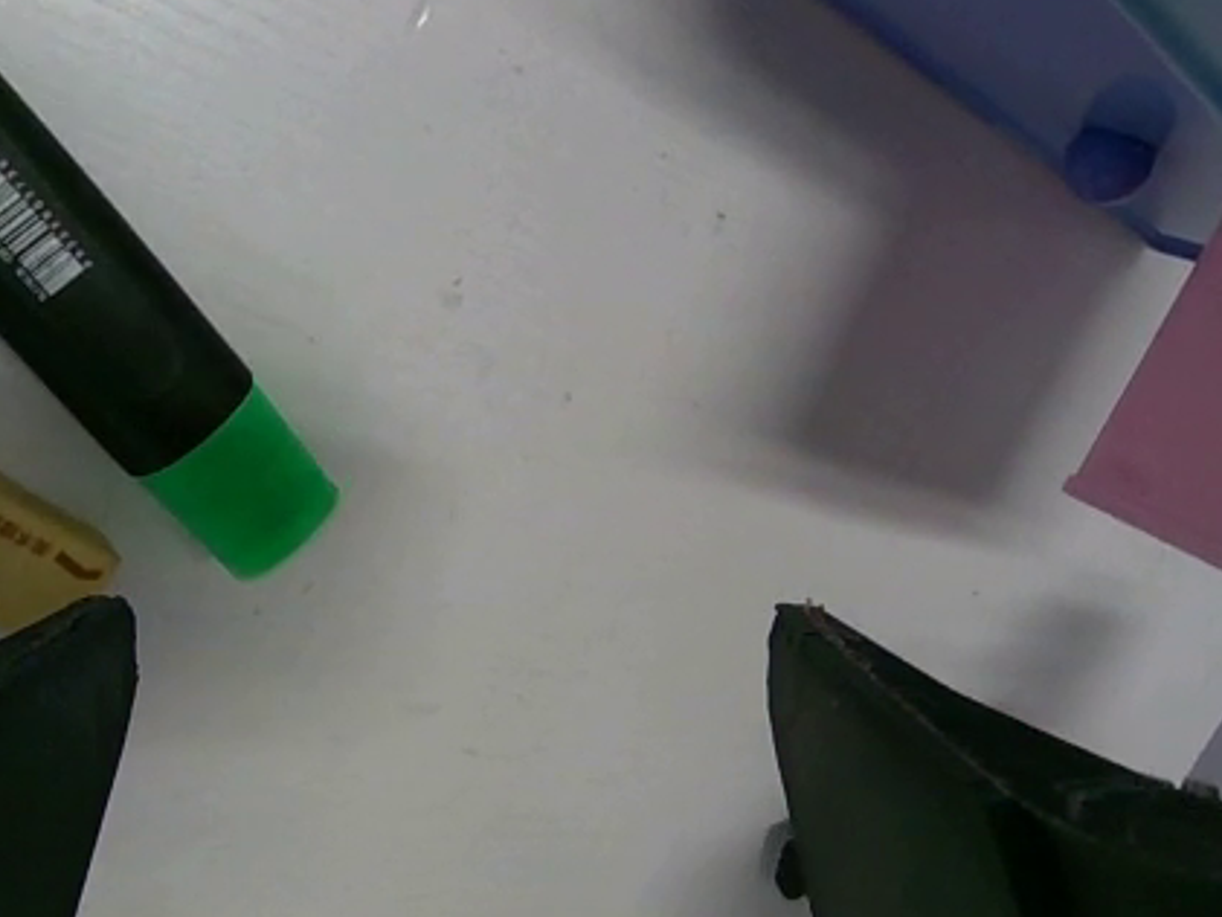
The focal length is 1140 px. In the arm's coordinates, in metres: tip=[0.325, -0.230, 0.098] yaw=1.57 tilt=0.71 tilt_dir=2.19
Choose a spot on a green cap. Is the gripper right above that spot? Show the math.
Green cap: at (253, 494)
Going straight down, the gripper lands at: (236, 443)
Gap right in the picture ~ 0.002 m
Gap up in the picture ~ -0.011 m
Picture right, in the arm's axes = (cos(yaw), sin(yaw)) = (cos(1.57), sin(1.57)) = (0.001, 1.000)
Picture up, in the arm's axes = (-sin(yaw), cos(yaw)) = (-1.000, 0.001)
Move = gap right * picture right + gap up * picture up = 0.002 * (0.001, 1.000) + (-0.011) * (-1.000, 0.001) = (0.011, 0.002) m
Target = tip + move = (0.325, -0.230) + (0.011, 0.002) = (0.336, -0.228) m
Length of the move = sqrt(0.011**2 + 0.002**2) = 0.011 m
Lined up (within 0.02 m)? 0.011 < 0.02, so yes
